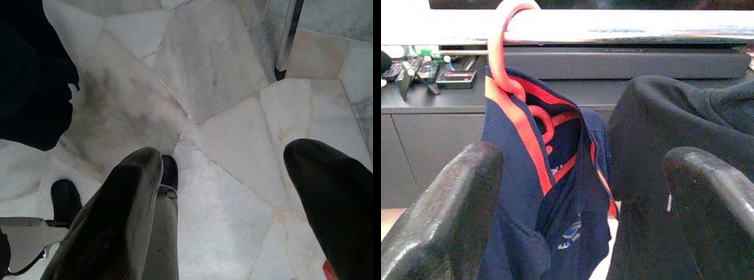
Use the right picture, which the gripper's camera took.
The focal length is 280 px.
Say the depth of point [699, 214]. (in inches)
It's roughly 3.1in from the lens.

Quick one: depth of point [413, 176]? (in inches)
Around 30.1in.

Where along the depth axis is point [664, 111], counting from the camera? (in inches)
It's about 9.9in away.

Farther one, point [746, 186] or point [490, 101]?
That would be point [490, 101].

